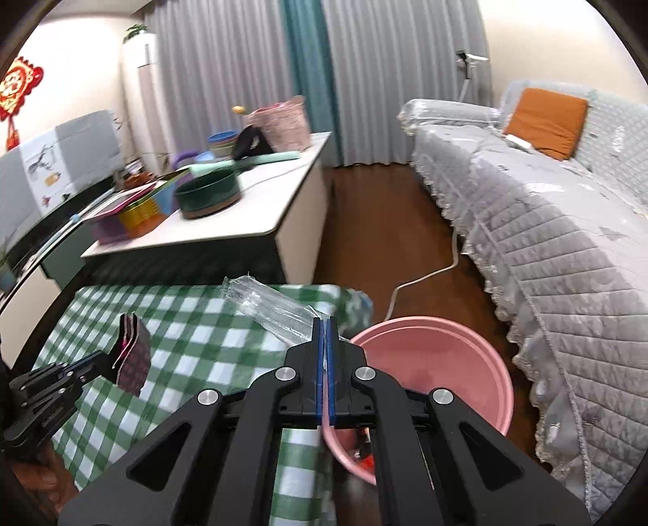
<question>Where along the depth axis is pixel column 242, row 327, counting from the camera?
A) 33.2 cm
B) 51.2 cm
C) 21.5 cm
D) 14.0 cm</question>
<answer>A</answer>
<question>Give the depth of pixel column 344, row 95 relative to the camera.
A) 404.3 cm
B) 260.4 cm
C) 167.8 cm
D) 627.5 cm</question>
<answer>C</answer>
<question>How much is the distance from pixel column 293, row 177 to pixel column 344, row 95?
A) 165.1 cm
B) 75.5 cm</question>
<answer>A</answer>
<question>Distance of pixel column 429, row 326 from the lens?
A) 34.3 cm
B) 50.8 cm
C) 23.2 cm</question>
<answer>A</answer>
